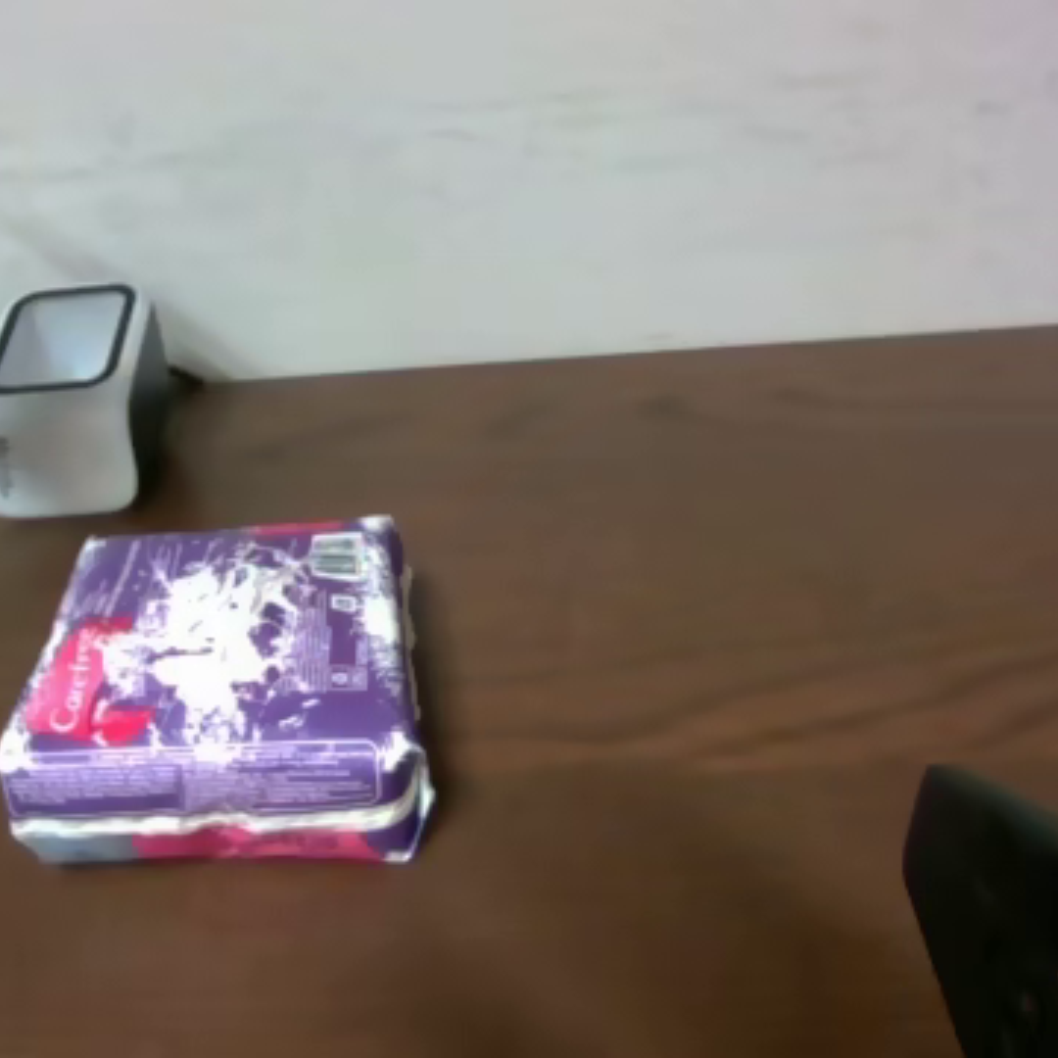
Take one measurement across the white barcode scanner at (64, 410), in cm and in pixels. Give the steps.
Real span ≈ 12.5 cm
Edge pixels: (64, 289), (64, 512)
Span in the image = 512 - 289 = 223 px
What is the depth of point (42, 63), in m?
0.521
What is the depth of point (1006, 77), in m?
0.499
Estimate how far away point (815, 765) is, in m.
0.311
